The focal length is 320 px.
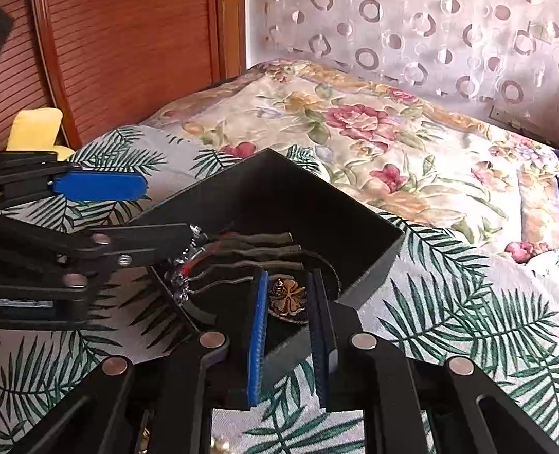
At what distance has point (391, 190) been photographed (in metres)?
0.73

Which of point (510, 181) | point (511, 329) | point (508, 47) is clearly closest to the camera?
point (511, 329)

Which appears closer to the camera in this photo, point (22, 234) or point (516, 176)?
point (22, 234)

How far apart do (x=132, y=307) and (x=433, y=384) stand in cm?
20.6

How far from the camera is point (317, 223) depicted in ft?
0.75

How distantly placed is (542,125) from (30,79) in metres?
2.40

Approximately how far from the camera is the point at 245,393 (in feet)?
0.22

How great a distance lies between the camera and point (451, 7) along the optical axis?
124.2cm

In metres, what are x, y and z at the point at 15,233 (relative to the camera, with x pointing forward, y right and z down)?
(0.087, -0.098, 0.005)

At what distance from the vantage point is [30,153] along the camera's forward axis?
0.480ft

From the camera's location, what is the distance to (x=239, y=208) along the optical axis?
25.5cm

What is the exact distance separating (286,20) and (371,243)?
6.977ft

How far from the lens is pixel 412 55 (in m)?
1.56

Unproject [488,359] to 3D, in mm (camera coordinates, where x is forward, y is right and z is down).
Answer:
(171, 143, 95)

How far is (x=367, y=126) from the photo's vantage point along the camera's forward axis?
0.96 meters

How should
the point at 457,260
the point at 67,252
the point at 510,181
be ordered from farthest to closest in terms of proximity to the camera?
the point at 510,181, the point at 457,260, the point at 67,252

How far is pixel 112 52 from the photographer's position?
770mm

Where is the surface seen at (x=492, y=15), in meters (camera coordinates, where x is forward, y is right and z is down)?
(1.139, 1.164, -1.125)

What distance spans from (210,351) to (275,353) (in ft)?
0.21

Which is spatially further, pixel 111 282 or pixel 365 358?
pixel 111 282

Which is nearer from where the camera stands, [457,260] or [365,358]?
[365,358]

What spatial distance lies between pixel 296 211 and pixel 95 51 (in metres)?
0.89

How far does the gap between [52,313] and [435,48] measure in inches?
78.43
